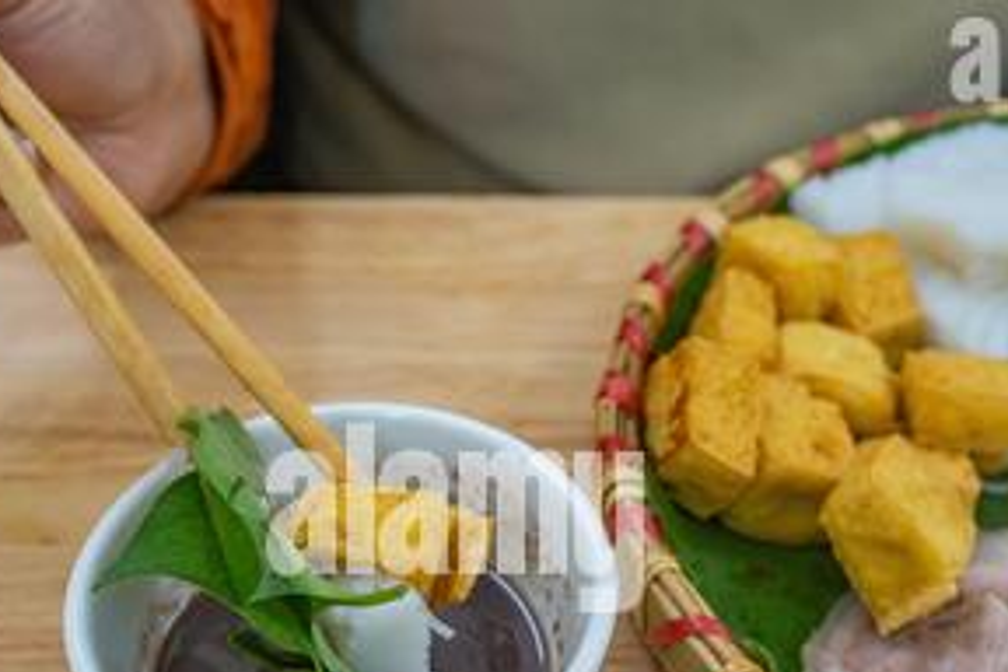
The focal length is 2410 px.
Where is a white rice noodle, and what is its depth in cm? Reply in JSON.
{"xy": [390, 649], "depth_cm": 51.4}
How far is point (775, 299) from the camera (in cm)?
65.3
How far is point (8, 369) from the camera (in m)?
0.684
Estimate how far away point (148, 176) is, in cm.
70.7
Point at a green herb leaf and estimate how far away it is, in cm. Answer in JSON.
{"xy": [257, 582], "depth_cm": 50.5}
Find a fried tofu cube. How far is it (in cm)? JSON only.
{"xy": [393, 537], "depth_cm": 51.1}
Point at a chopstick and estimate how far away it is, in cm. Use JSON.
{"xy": [64, 250], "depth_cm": 53.7}
